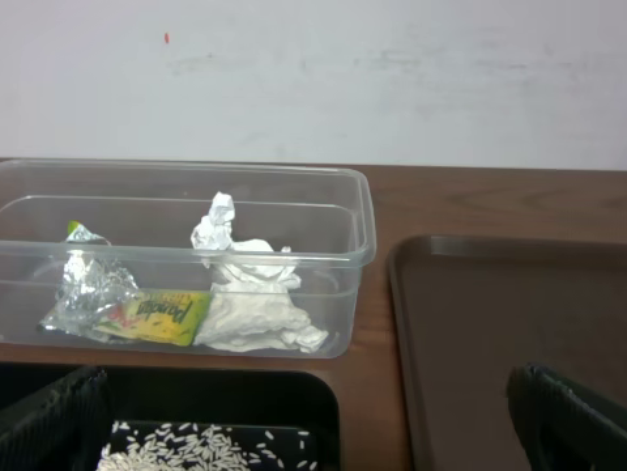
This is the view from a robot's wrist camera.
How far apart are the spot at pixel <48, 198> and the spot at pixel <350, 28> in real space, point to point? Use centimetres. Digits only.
39.1

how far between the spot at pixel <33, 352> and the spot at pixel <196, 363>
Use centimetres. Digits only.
12.4

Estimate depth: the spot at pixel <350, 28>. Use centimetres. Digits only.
52.6

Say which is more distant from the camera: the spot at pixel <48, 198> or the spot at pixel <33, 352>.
spot at pixel <48, 198>

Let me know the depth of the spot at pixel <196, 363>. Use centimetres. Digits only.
30.5

